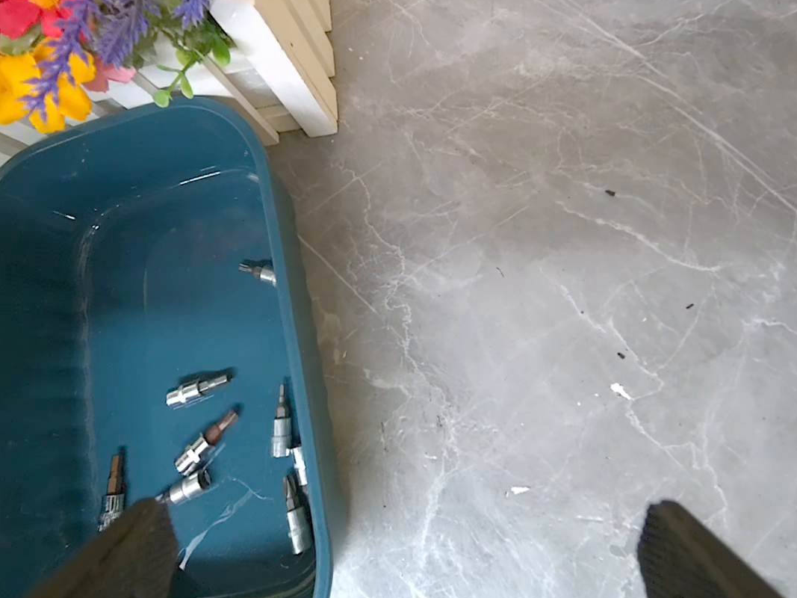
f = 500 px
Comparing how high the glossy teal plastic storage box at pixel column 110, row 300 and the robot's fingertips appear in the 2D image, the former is higher.
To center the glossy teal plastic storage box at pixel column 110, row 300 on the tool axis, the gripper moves 6.9 in to the left and 3.1 in down.
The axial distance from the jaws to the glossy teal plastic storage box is 7.5 in.
